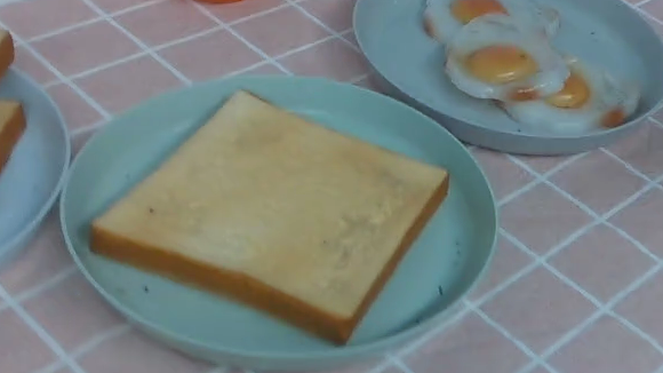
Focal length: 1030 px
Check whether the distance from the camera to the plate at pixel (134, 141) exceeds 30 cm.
Yes.

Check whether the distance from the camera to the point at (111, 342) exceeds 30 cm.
Yes.

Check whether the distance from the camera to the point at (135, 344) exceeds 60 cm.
No.

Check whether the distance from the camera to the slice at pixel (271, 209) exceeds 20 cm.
Yes.

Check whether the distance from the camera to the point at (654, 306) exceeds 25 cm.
Yes.

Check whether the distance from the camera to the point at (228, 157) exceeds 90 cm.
No.

